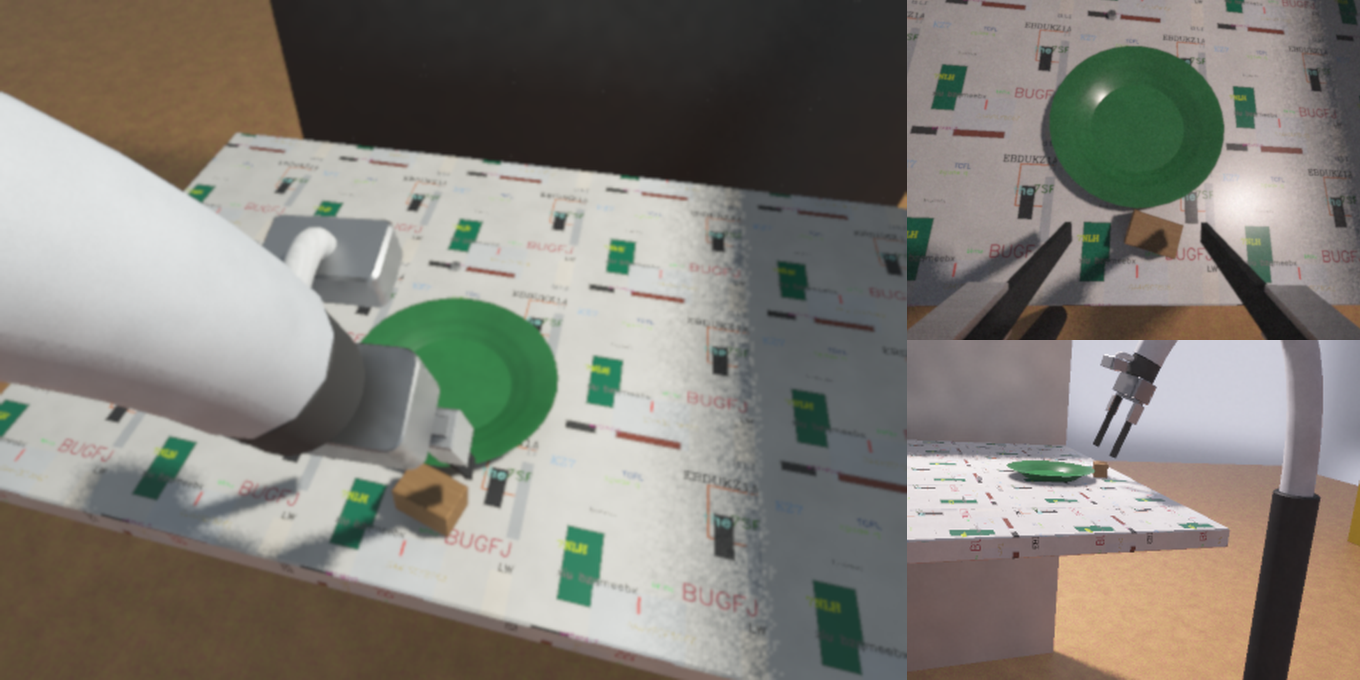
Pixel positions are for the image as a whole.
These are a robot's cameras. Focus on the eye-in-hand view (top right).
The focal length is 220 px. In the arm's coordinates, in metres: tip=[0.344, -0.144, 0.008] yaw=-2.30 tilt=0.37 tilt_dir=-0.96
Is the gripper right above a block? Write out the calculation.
Block: at (1153, 234)
Going straight down, the gripper lands at: (1133, 230)
Error right in the picture ≈ 0.017 m
Error up in the picture ≈ -0.002 m
Picture right, in the arm's axes = (cos(yaw), sin(yaw)) = (cos(-2.30), sin(-2.30)) = (-0.666, -0.746)
Picture up, in the arm's axes = (-sin(yaw), cos(yaw)) = (0.746, -0.666)
Move = error right × picture right + error up × picture up = 0.017 × (-0.666, -0.746) + (-0.002) × (0.746, -0.666) = (-0.013, -0.011) m
Target = tip + move = (0.344, -0.144) + (-0.013, -0.011) = (0.331, -0.155) m
Distance to move = √((-0.013)² + (-0.011)²) = 0.017 m
Lined up (within 0.02 m)? 0.017 < 0.02, so yes
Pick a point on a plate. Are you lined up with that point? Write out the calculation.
Plate: at (1137, 126)
Going straight down, the gripper lands at: (1133, 230)
Error right in the picture ≈ 0.005 m
Error up in the picture ≈ 0.107 m
Picture right, in the arm's axes = (cos(yaw), sin(yaw)) = (cos(-2.30), sin(-2.30)) = (-0.666, -0.746)
Picture up, in the arm's axes = (-sin(yaw), cos(yaw)) = (0.746, -0.666)
Move = error right × picture right + error up × picture up = 0.005 × (-0.666, -0.746) + 0.107 × (0.746, -0.666) = (0.076, -0.075) m
Target = tip + move = (0.344, -0.144) + (0.076, -0.075) = (0.420, -0.219) m
Distance to move = √(0.076² + (-0.075)²) = 0.107 m
Lined up (within 0.02 m)? 0.107 ≥ 0.02, so no
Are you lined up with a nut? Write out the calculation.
Nut: at (1112, 16)
Going straight down, the gripper lands at: (1133, 230)
Error right in the picture ≈ -0.025 m
Error up in the picture ≈ 0.246 m
Picture right, in the arm's axes = (cos(yaw), sin(yaw)) = (cos(-2.30), sin(-2.30)) = (-0.666, -0.746)
Picture up, in the arm's axes = (-sin(yaw), cos(yaw)) = (0.746, -0.666)
Move = error right × picture right + error up × picture up = -0.025 × (-0.666, -0.746) + 0.246 × (0.746, -0.666) = (0.200, -0.145) m
Target = tip + move = (0.344, -0.144) + (0.200, -0.145) = (0.544, -0.289) m
Distance to move = √(0.200² + (-0.145)²) = 0.247 m
Lined up (within 0.02 m)? 0.247 ≥ 0.02, so no
